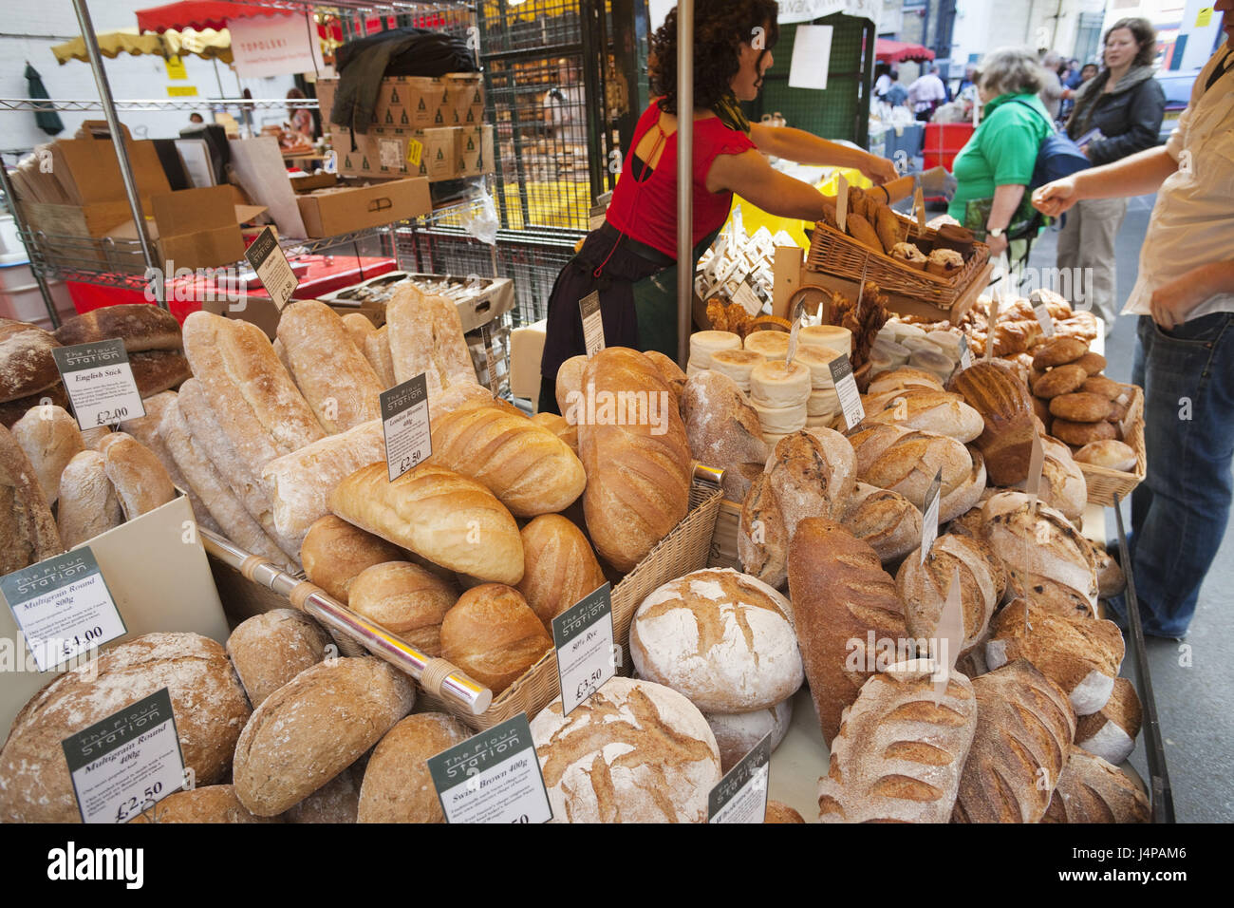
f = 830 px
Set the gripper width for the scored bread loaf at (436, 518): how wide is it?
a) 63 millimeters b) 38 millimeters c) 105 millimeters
c
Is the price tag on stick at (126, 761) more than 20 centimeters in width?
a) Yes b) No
b
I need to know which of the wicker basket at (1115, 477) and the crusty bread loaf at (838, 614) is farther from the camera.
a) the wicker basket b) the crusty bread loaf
a
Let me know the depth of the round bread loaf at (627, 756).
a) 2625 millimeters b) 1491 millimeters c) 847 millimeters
c
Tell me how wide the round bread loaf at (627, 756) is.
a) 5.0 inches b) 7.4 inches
b
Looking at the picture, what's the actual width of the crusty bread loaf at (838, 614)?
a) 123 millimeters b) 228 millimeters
a
